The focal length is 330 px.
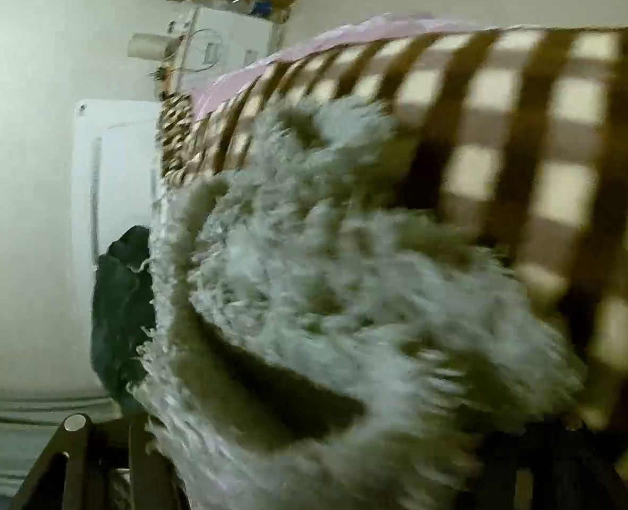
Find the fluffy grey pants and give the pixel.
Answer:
[323, 321]

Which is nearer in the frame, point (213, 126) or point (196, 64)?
point (213, 126)

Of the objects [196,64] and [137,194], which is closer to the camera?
[196,64]

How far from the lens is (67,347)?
5.267ft

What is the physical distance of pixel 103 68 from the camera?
1.194 meters

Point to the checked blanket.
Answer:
(562, 151)

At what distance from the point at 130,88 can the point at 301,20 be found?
901 mm

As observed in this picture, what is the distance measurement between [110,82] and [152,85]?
9.25 inches

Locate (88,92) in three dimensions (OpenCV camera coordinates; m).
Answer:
(-1.133, -0.813, 1.206)

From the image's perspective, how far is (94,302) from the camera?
137.4 centimetres

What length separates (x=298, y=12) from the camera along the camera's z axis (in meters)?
1.156

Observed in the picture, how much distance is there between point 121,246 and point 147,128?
0.594m

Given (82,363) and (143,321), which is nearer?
(143,321)

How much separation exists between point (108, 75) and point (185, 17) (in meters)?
0.479

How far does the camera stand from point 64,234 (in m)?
1.410

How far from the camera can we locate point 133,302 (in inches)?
48.20

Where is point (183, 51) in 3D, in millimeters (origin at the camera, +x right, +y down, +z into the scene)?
(-541, -834, 1084)

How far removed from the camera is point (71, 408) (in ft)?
5.174

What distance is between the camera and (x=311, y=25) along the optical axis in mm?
1075
